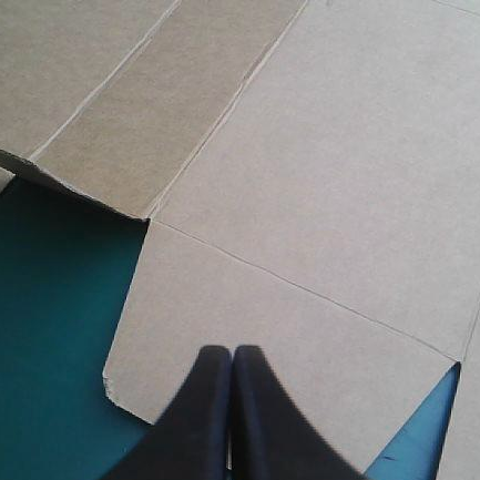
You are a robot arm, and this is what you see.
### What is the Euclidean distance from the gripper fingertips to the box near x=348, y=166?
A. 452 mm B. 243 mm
B

